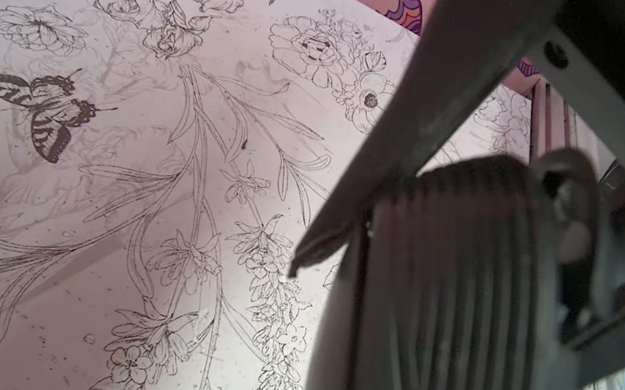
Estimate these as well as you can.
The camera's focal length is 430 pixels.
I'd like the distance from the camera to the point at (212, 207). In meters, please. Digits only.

0.337

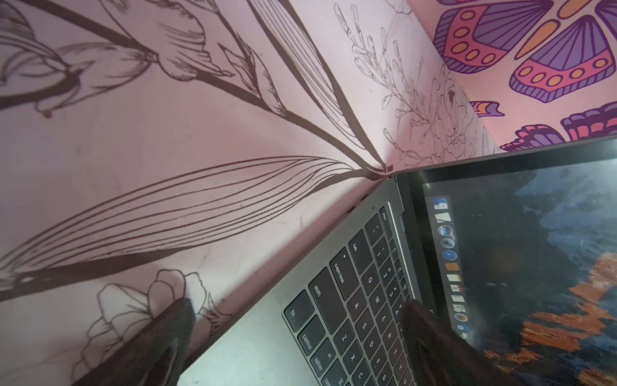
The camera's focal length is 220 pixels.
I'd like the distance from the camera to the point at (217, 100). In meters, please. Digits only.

0.097

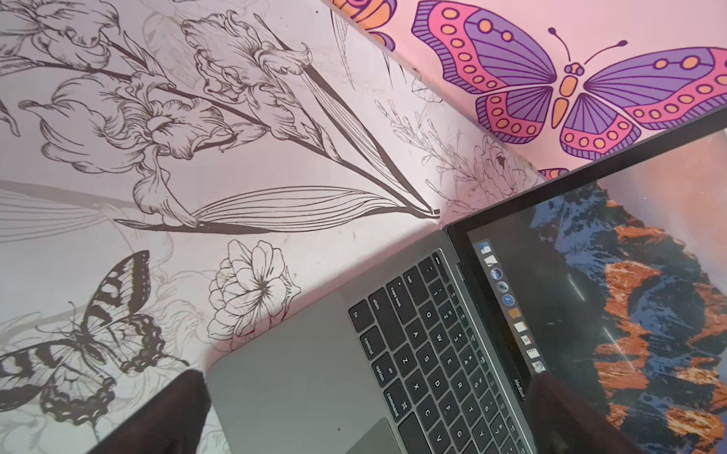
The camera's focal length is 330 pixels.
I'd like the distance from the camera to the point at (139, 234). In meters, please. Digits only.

0.192

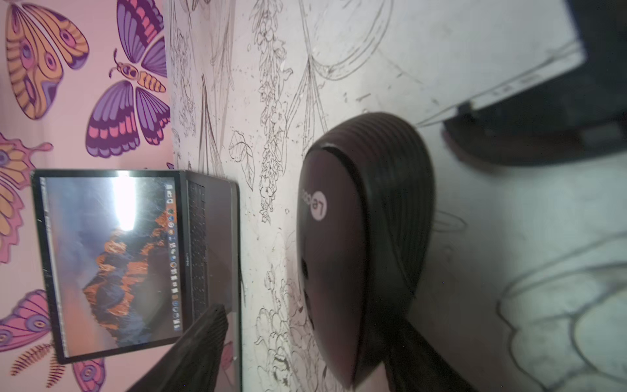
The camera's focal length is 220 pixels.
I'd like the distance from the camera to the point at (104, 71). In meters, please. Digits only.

0.463

